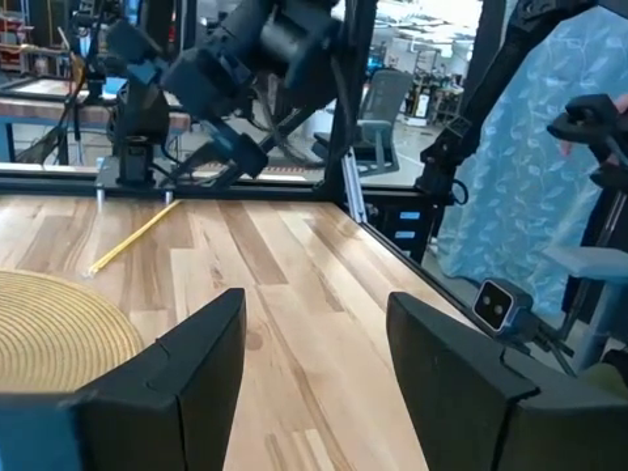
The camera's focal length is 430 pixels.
distance from the spot at <199, 450> to the spot at <258, 274> (centimeters)?
43.5
Give me the range from the camera to the spot at <178, 244>. Give it in centimeters.
54.3
How far does the spot at <258, 274> lie from the point of view of this shot (centimeters)?
49.8
What's the z-distance of the spot at <521, 308> from the camera (centimeters)?
42.8
